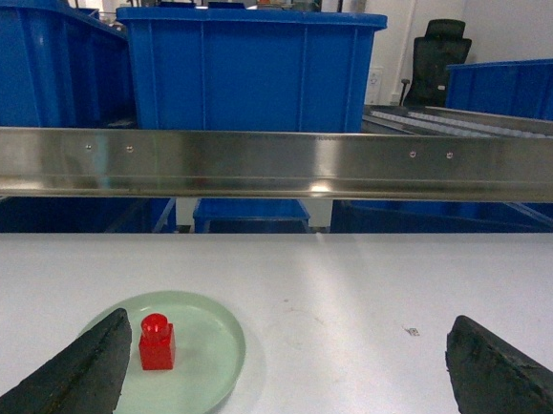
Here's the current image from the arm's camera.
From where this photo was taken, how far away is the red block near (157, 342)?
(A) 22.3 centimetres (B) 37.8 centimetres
(B)

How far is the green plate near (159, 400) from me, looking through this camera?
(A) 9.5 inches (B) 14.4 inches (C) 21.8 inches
(B)

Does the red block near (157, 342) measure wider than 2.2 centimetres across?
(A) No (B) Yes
(B)

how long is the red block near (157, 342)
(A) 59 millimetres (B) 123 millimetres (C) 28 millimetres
(A)

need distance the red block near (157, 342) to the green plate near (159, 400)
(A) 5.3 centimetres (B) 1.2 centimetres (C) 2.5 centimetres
(A)

